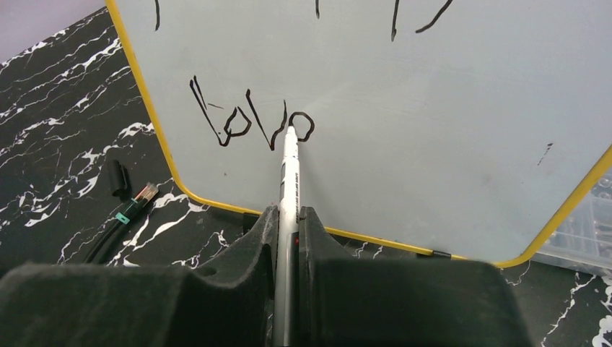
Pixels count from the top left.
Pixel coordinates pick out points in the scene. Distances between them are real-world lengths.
(1) Let me check the distance from the spot at pixel (584, 126) to the spot at pixel (132, 310).
Solution: 19.3 centimetres.
(2) Range to the spot at pixel (337, 252)?
Solution: 8.8 centimetres.
(3) Is it more than 10 centimetres from the camera to the spot at pixel (585, 54)? (Y/N)
Solution: Y.
